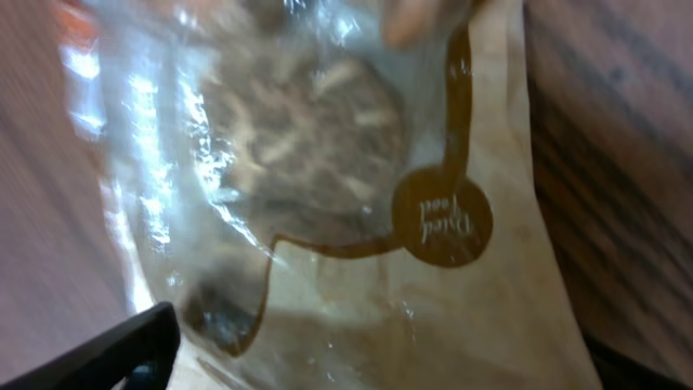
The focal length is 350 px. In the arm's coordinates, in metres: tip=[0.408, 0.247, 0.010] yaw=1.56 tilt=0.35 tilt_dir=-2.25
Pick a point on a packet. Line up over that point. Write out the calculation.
Packet: pixel (323, 216)
Where the gripper would land: (348, 311)
Offset right in the picture ≈ -0.010 m
Offset up in the picture ≈ 0.025 m
Picture right, in the arm's axes = (cos(yaw), sin(yaw)) = (cos(1.56), sin(1.56)) = (0.011, 1.000)
Picture up, in the arm's axes = (-sin(yaw), cos(yaw)) = (-1.000, 0.011)
Move = offset right × picture right + offset up × picture up = -0.010 × (0.011, 1.000) + 0.025 × (-1.000, 0.011) = (-0.025, -0.010) m
Goal = tip + move = (0.408, 0.247) + (-0.025, -0.010) = (0.383, 0.237) m
Length of the move = √((-0.025)² + (-0.010)²) = 0.027 m
Already lined up (within 0.02 m)? 0.027 ≥ 0.02, so no
